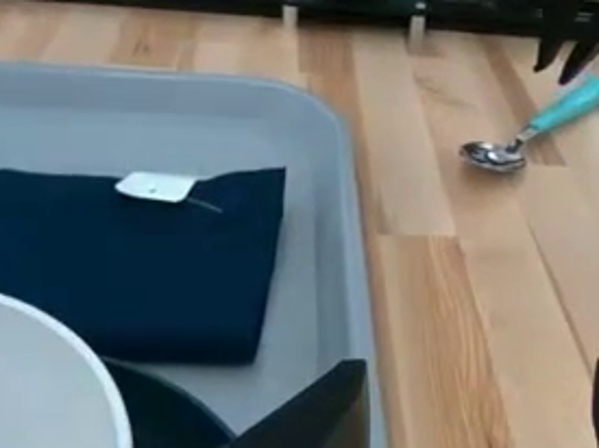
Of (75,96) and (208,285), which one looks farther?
(75,96)

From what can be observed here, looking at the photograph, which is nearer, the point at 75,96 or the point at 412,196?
the point at 412,196

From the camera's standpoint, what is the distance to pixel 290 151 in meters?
0.436

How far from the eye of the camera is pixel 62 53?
1.767ft

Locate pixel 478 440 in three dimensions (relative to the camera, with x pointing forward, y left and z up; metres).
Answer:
(0.273, -0.072, -0.088)

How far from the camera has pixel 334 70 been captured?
544mm

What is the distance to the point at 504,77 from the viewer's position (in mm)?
554

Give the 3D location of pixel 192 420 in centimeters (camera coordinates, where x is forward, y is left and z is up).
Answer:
(24.1, 3.5, -6.6)

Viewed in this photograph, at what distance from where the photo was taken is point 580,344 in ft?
1.040

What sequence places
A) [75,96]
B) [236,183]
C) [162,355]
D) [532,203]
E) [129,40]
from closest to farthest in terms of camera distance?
[162,355] → [236,183] → [532,203] → [75,96] → [129,40]

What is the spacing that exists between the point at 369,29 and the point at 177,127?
23.3 centimetres

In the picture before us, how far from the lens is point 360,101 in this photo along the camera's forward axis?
19.96 inches

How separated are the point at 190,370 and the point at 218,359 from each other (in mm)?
13

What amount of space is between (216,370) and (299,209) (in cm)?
11.9

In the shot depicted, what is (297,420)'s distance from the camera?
8.2cm

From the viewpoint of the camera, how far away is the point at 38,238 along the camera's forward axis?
350 mm

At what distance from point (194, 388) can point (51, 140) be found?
20.8cm

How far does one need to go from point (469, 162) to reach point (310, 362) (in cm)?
20.2

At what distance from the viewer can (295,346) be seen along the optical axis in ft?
1.020

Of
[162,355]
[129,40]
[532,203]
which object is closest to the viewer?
[162,355]

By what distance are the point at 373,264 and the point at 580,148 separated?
203mm

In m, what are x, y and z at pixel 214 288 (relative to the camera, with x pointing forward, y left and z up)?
(0.318, 0.036, -0.028)

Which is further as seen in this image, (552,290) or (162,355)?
(552,290)
